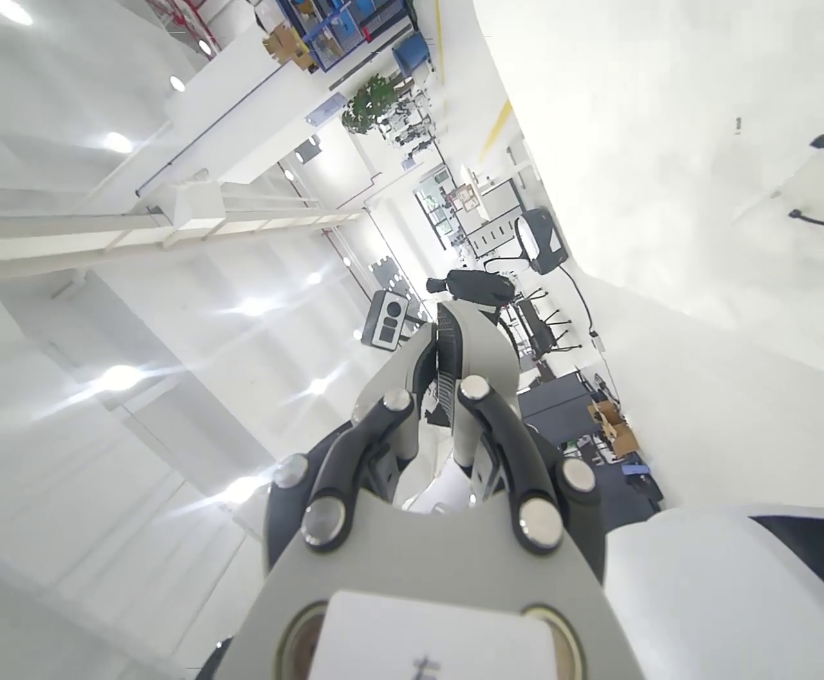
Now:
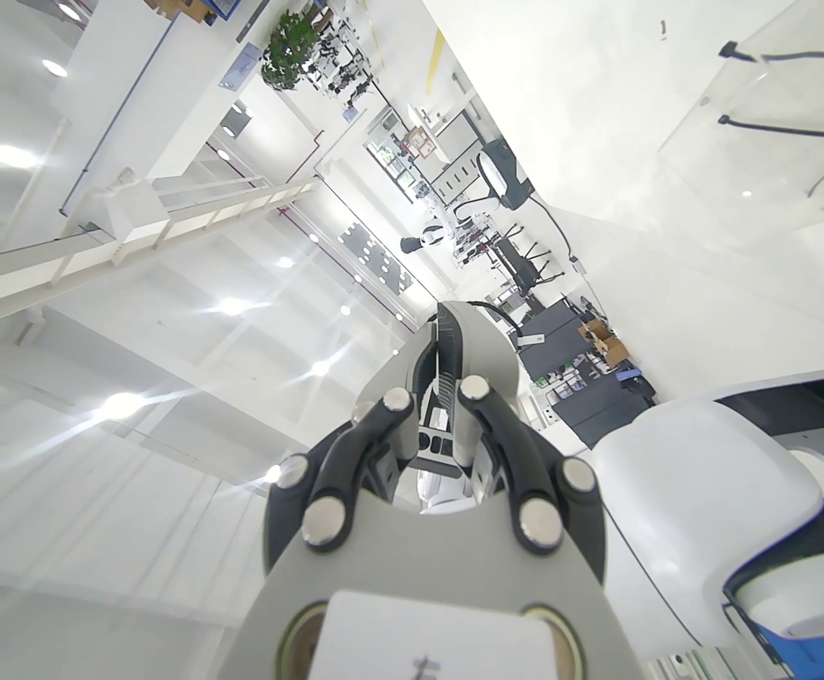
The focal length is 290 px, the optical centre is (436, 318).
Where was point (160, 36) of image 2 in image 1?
[268, 74]
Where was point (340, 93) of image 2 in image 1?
[404, 145]
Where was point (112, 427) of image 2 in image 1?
[104, 398]
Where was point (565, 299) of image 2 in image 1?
[578, 372]
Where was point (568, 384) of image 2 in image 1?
hidden
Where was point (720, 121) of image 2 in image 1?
[790, 214]
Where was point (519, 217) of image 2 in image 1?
[545, 282]
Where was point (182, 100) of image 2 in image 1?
[269, 125]
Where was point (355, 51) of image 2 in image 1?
[425, 115]
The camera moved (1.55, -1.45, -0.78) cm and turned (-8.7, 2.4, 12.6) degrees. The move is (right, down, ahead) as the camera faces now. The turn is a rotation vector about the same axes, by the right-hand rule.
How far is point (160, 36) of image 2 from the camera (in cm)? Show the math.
In image 1: (268, 74)
Lens distortion: small
With the camera's turn undone = (268, 74) rotated by (8.7, -2.4, -12.6) degrees = (160, 33)
Disparity in y = 33 - 36 = -3 px, too small to triangulate
Depth ≈ 338.2 cm
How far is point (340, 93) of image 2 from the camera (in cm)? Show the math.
In image 1: (404, 145)
Lens distortion: small
With the camera's turn undone = (404, 145) rotated by (8.7, -2.4, -12.6) degrees = (341, 92)
Disparity in x = 341 - 340 = 1 px, too small to triangulate
Depth ≈ 580.9 cm
